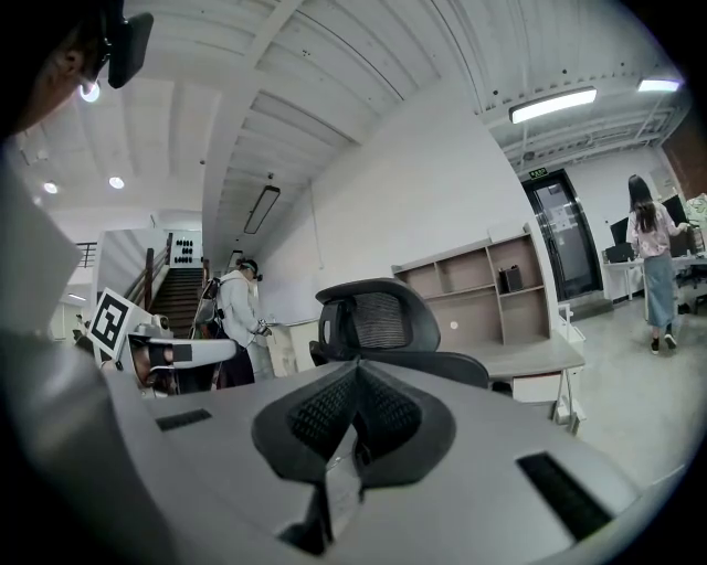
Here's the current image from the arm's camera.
Need to know the nearer one: the spot at (381,270) or the spot at (410,223).
spot at (410,223)
Which one is more in the foreground, the spot at (436,225) or the spot at (318,183)?
spot at (436,225)
depth of the spot at (313,177)
(Unit: centimeters)
211
